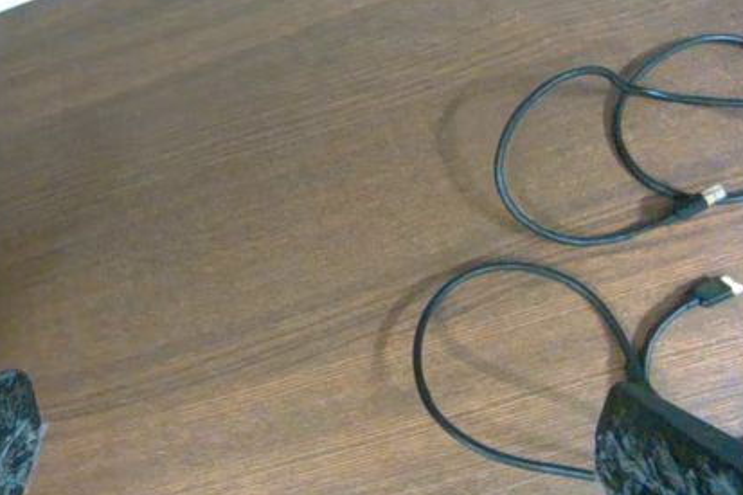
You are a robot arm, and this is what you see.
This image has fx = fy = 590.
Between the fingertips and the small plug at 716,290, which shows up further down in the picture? the fingertips
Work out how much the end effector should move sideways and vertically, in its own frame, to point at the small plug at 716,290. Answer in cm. right: 25.0 centimeters; down: 14.2 centimeters
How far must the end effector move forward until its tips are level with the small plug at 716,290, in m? 0.240 meters
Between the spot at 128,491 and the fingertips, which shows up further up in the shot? the fingertips
